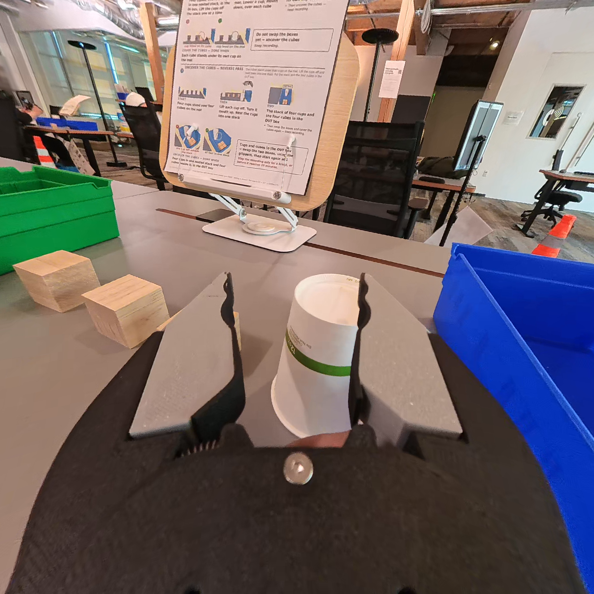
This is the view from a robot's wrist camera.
How far does the spot at [92, 9] lie from the point of view of this shot? Tell me briefly.
Answer: About 4.57 metres from the camera.
Please compute the straight-line distance between the spot at [531, 82] and the spot at [558, 44]. Tell me briefly.
Answer: Approximately 0.51 metres.
depth of the spot at [57, 9]
Tell me briefly.
Answer: Looks like 4.73 metres.
